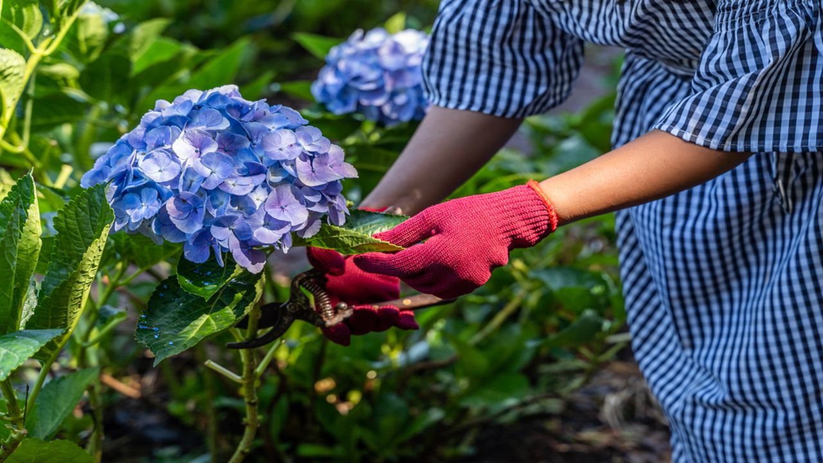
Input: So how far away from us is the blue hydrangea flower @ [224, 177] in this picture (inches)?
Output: around 41 in
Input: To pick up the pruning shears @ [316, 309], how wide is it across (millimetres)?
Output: around 53 mm
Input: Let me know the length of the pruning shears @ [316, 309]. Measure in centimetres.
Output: around 20 cm
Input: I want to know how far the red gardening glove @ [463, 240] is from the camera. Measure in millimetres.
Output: around 1094 mm
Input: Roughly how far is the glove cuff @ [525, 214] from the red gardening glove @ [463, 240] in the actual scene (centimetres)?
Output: around 7 cm
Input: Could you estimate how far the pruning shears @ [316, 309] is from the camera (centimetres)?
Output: around 121 cm
